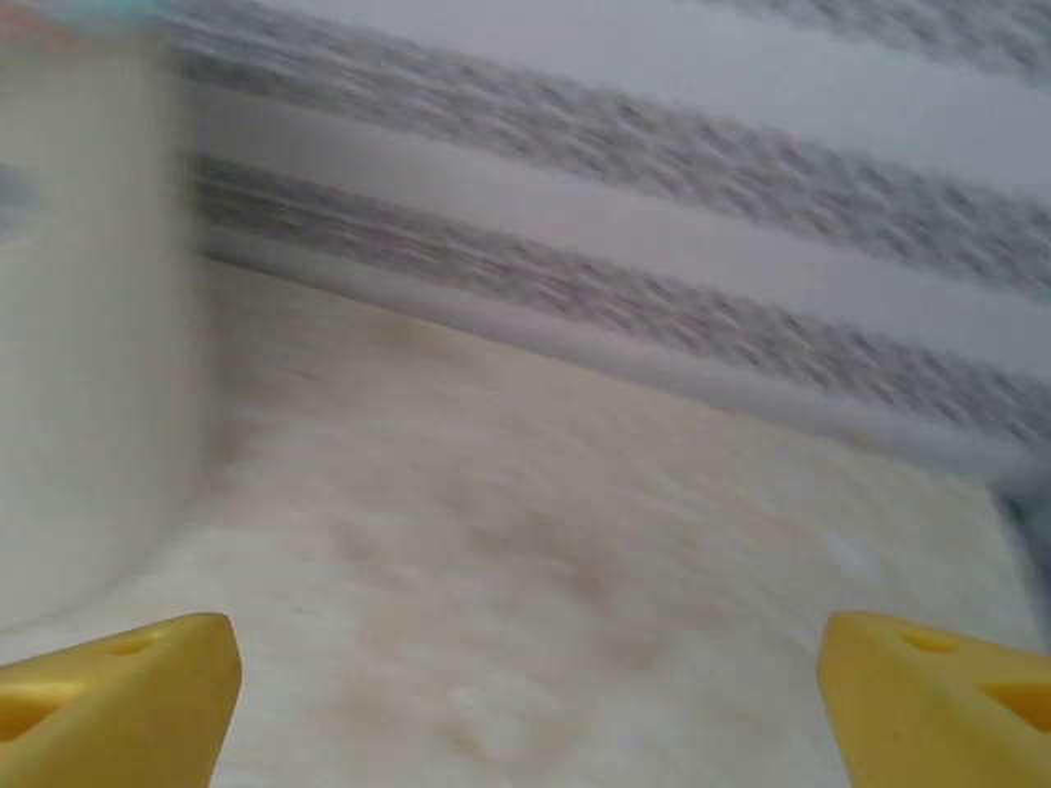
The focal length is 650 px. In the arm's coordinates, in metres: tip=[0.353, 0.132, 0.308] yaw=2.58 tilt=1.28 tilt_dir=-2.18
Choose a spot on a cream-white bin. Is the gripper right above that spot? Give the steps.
Cream-white bin: at (92, 132)
Going straight down, the gripper lands: below the picture
Offset right in the picture ≈ -0.149 m
Offset up in the picture ≈ 0.183 m
Picture right, in the arm's axes = (cos(yaw), sin(yaw)) = (cos(2.58), sin(2.58)) = (-0.846, 0.533)
Picture up, in the arm's axes = (-sin(yaw), cos(yaw)) = (-0.533, -0.846)
Move = offset right * picture right + offset up * picture up = -0.149 * (-0.846, 0.533) + 0.183 * (-0.533, -0.846) = (0.029, -0.234) m
New position = tip + move = (0.353, 0.132) + (0.029, -0.234) = (0.382, -0.102) m
Distance to move = sqrt(0.029^2 + (-0.234)^2) = 0.236 m
Lined up (within 0.02 m)? 0.236 >= 0.02, so no
